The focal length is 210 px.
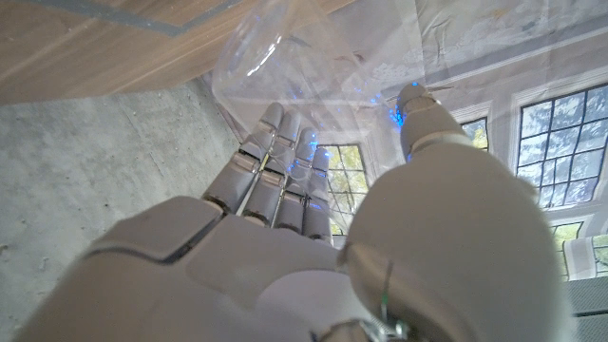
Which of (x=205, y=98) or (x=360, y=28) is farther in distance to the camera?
(x=205, y=98)

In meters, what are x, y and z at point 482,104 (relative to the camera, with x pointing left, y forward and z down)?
(-0.384, 0.466, -0.149)

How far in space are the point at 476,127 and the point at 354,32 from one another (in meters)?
0.340

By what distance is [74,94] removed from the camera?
30.7 cm

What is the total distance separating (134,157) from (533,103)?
2.675 feet

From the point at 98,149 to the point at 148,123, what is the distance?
0.119 meters

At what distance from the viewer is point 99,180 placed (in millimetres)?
332

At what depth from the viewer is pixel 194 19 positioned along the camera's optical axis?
23.8 centimetres

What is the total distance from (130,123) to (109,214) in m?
0.168

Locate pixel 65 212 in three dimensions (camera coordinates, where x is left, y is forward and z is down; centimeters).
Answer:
(32.7, 28.4, 4.2)

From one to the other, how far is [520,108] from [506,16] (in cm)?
17.5

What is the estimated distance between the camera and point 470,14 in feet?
1.366

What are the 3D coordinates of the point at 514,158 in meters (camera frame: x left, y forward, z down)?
(-0.490, 0.501, -0.044)

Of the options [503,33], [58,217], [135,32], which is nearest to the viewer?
[135,32]

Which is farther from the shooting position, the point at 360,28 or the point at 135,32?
the point at 360,28

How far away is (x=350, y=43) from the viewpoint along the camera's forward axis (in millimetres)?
457

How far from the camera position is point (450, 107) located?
1.563 feet

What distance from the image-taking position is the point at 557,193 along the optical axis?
526 millimetres

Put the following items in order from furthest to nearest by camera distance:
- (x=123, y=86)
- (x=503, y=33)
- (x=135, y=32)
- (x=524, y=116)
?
(x=524, y=116)
(x=503, y=33)
(x=123, y=86)
(x=135, y=32)

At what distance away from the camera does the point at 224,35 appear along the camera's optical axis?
32.4 centimetres

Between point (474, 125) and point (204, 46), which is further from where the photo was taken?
point (474, 125)

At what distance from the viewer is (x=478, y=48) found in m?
0.432

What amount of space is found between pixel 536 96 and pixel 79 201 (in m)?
0.843
